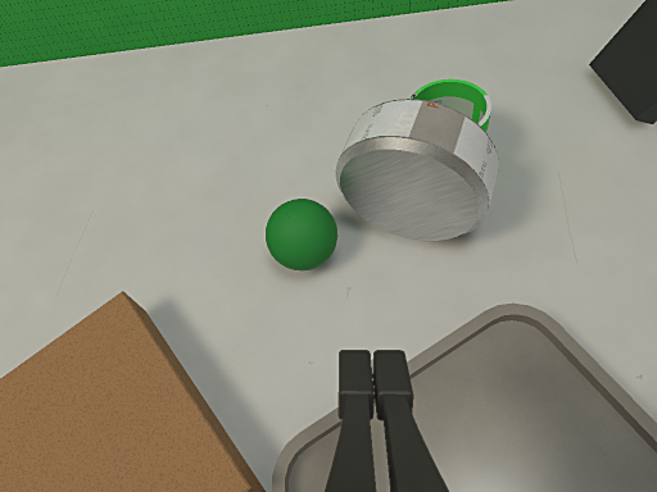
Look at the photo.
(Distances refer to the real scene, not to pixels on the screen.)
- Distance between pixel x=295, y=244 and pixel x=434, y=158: 88 mm
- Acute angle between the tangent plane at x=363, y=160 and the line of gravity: 1°
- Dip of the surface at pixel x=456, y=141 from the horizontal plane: 30°
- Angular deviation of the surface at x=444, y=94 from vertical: 0°
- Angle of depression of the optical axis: 57°
